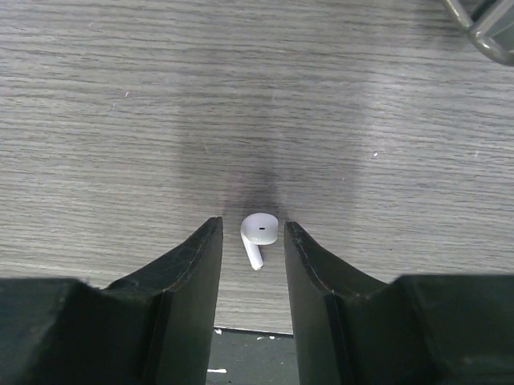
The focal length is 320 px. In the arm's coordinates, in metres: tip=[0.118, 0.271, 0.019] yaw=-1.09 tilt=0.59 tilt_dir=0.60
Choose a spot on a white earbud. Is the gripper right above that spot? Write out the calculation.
White earbud: at (259, 233)
Spot straight below the gripper: (252, 229)
Error right in the image ≈ 0.003 m
Error up in the image ≈ 0.001 m
Image right, in the arm's axes = (cos(yaw), sin(yaw)) = (cos(-1.09), sin(-1.09)) = (0.462, -0.887)
Image up, in the arm's axes = (-sin(yaw), cos(yaw)) = (0.887, 0.462)
Move = error right × image right + error up × image up = 0.003 × (0.462, -0.887) + 0.001 × (0.887, 0.462) = (0.002, -0.002) m
New position = tip + move = (0.118, 0.271) + (0.002, -0.002) = (0.120, 0.269) m
Length of the move = √(0.002² + (-0.002)²) = 0.003 m
Lined up (within 0.02 m)? 0.003 < 0.02, so yes
